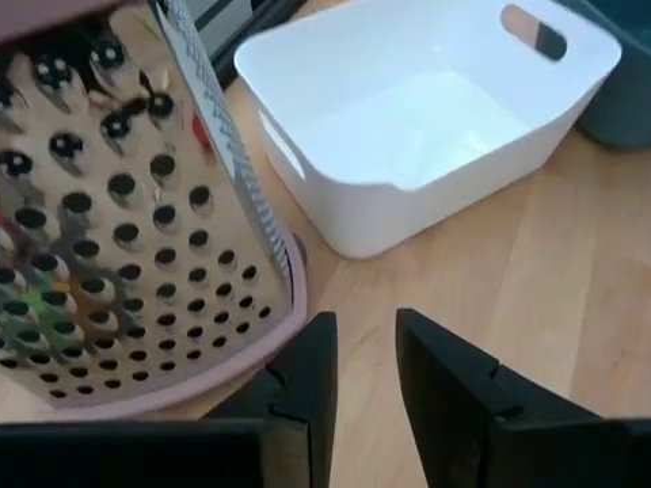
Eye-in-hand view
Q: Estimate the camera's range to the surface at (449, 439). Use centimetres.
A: Roughly 7.2 centimetres from the viewpoint.
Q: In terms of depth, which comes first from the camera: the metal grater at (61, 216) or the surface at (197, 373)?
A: It looks like the metal grater at (61, 216) is nearer.
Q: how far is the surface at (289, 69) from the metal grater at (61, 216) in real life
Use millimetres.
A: My estimate is 213 millimetres.
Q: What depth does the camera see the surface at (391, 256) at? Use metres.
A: 0.273 metres or so.
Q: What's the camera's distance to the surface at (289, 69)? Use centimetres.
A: 29.5 centimetres, roughly.
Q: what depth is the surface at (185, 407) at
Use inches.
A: I'd say 8.9 inches.
